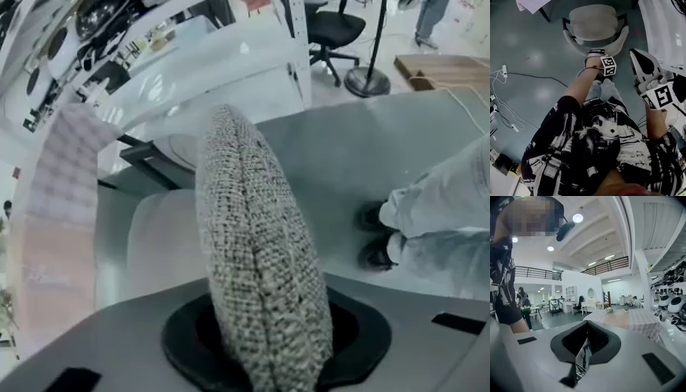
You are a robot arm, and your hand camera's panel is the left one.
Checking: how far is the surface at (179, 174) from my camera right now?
1093 mm.
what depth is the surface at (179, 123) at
1447 mm.
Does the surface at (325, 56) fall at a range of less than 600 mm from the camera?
No.
